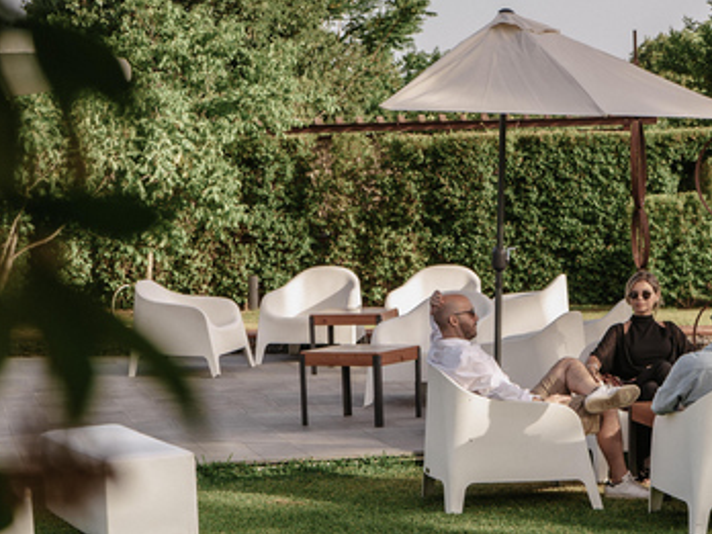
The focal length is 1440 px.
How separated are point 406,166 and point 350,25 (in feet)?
48.7

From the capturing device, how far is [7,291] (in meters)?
0.44

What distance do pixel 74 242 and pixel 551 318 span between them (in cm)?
1099

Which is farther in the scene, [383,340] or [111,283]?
[383,340]

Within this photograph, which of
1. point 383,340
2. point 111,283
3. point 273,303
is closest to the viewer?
point 111,283

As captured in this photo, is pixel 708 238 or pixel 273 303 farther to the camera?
pixel 708 238

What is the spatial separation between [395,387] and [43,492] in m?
10.6

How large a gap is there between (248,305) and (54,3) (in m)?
15.6

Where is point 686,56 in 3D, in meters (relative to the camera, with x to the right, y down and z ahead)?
(6.29, -4.00, 26.95)

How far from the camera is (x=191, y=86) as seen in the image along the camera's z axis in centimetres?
1482

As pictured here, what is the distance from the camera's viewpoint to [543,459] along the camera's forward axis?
6.72 meters

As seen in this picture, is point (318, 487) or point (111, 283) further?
point (318, 487)

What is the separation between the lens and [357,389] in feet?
35.6

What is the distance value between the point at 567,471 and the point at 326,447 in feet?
6.46

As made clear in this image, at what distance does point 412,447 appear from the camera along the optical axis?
8258 mm

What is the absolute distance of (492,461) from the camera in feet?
22.1

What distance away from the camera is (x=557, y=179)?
16.6 metres

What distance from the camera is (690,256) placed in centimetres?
1631

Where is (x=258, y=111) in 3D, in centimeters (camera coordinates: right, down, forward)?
(-102, -164, 1523)

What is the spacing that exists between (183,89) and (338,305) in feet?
10.6

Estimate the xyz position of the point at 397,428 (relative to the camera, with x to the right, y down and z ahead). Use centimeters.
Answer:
(26, 99, 896)

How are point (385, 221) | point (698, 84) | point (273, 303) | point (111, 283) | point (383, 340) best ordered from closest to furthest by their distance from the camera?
1. point (111, 283)
2. point (383, 340)
3. point (273, 303)
4. point (385, 221)
5. point (698, 84)

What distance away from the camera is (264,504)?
6977 mm
